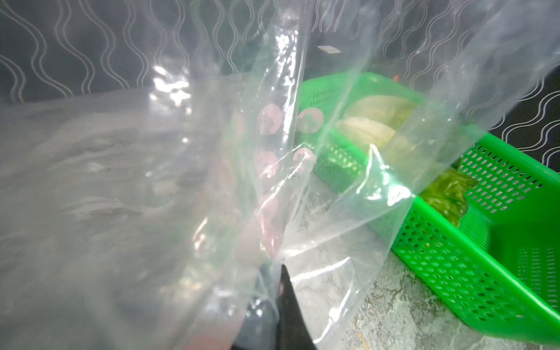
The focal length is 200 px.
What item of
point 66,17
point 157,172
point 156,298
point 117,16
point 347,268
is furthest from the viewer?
point 117,16

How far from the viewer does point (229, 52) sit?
0.478 metres

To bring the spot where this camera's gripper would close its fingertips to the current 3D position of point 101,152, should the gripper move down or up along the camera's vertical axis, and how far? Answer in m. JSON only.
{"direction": "up", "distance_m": 0.065}

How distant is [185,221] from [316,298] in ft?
0.515

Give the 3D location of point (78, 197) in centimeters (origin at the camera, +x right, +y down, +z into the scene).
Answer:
(-21.1, 3.2, 20.8)

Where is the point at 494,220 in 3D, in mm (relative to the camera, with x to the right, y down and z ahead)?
(348, 83, 311)

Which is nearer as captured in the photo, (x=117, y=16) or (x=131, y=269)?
(x=131, y=269)

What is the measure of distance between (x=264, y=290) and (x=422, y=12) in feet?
2.452

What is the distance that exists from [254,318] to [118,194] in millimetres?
233

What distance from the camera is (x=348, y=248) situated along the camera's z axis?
0.240 m

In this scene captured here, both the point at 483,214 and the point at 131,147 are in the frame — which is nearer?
the point at 131,147

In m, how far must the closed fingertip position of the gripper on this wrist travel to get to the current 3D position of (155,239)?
0.161

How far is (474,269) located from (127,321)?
292mm

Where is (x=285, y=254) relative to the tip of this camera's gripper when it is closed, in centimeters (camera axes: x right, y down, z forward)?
(1.0, 4.2, 12.3)

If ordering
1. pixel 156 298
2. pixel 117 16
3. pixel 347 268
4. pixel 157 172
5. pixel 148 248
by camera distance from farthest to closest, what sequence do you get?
1. pixel 117 16
2. pixel 157 172
3. pixel 347 268
4. pixel 148 248
5. pixel 156 298

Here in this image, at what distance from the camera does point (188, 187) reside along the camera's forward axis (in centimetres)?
24.5

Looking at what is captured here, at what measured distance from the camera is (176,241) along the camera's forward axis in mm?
202

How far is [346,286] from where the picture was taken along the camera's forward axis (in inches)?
8.28

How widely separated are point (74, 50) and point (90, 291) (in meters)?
0.345

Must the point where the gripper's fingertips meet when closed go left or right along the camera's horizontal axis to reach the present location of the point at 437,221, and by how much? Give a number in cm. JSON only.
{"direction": "right", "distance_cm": 14.0}

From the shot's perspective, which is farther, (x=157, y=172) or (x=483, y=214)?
(x=483, y=214)

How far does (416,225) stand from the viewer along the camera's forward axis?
0.650 ft

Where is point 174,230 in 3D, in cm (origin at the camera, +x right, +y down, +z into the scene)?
(-10.8, 6.5, 20.8)

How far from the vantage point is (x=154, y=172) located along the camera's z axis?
248 millimetres

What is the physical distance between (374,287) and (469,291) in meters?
0.081

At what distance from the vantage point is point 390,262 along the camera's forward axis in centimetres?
24.1

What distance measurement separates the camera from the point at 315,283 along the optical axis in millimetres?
206
